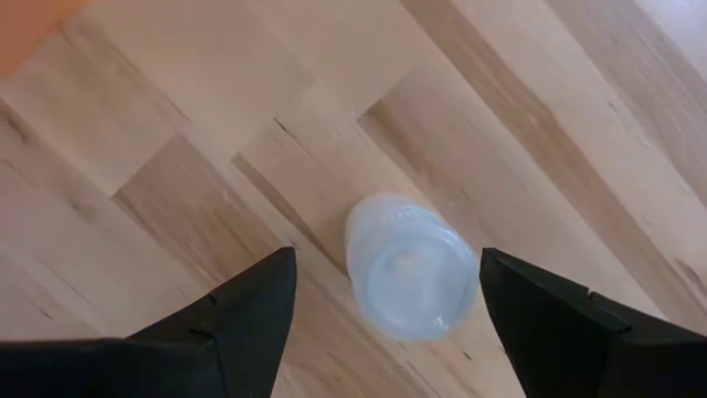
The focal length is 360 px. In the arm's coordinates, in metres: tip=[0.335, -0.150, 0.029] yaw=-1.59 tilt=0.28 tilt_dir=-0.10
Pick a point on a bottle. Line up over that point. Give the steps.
Bottle: pixel (411, 259)
Spot straight below the gripper: (392, 261)
Offset right in the picture ≈ 0.002 m
Offset up in the picture ≈ 0.006 m
Picture right, in the arm's axes = (cos(yaw), sin(yaw)) = (cos(-1.59), sin(-1.59)) = (-0.019, -1.000)
Picture up, in the arm's axes = (-sin(yaw), cos(yaw)) = (1.000, -0.019)
Move = offset right * picture right + offset up * picture up = 0.002 * (-0.019, -1.000) + 0.006 * (1.000, -0.019) = (0.006, -0.002) m
New position = tip + move = (0.335, -0.150) + (0.006, -0.002) = (0.341, -0.152) m
Length of the move = sqrt(0.006^2 + (-0.002)^2) = 0.006 m
Lined up before the move (within 0.02 m)? 0.006 < 0.02, so yes
